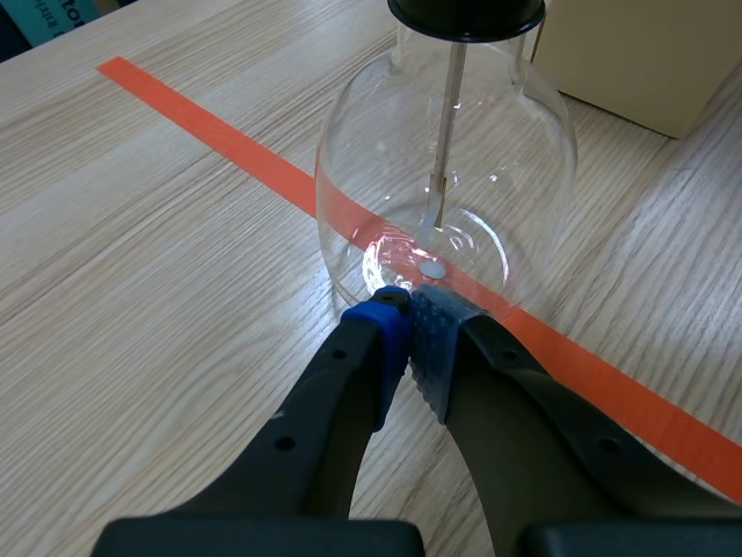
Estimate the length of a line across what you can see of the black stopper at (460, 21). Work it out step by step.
Actual size ≈ 3.4 cm
Edges: (400, 21), (539, 21)
Size in pixels = 539 - 400 = 139 px
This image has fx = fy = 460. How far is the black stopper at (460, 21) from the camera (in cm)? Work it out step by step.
Distance from the camera = focal length · actual size / size in pixels = 460 · 3.4 / 139 = 11.3 cm
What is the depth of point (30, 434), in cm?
17.3
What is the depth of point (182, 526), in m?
0.050
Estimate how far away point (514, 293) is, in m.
0.183
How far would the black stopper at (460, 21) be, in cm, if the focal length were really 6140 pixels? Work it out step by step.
Distance from the camera = focal length · actual size / size in pixels = 6140 · 3.4 / 139 = 150.2 cm
